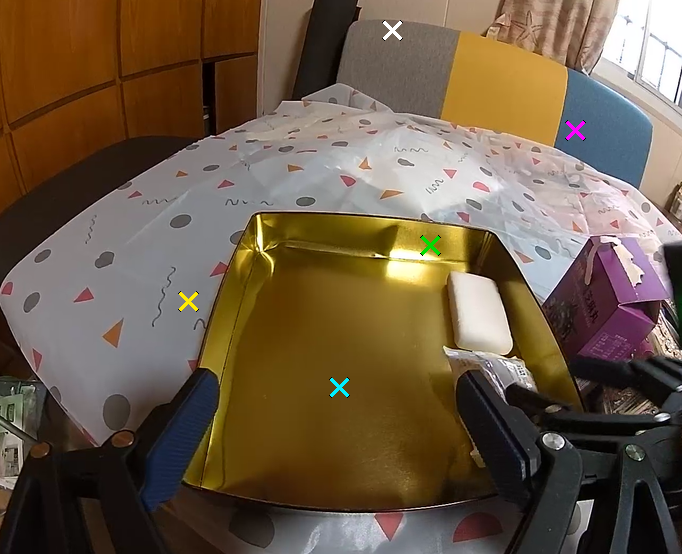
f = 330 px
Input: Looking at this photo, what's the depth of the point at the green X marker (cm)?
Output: 36.9 cm
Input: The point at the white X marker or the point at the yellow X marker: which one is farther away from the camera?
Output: The point at the white X marker
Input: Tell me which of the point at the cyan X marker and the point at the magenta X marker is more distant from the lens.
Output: The point at the magenta X marker
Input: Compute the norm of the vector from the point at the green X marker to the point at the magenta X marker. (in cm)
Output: 86.9 cm
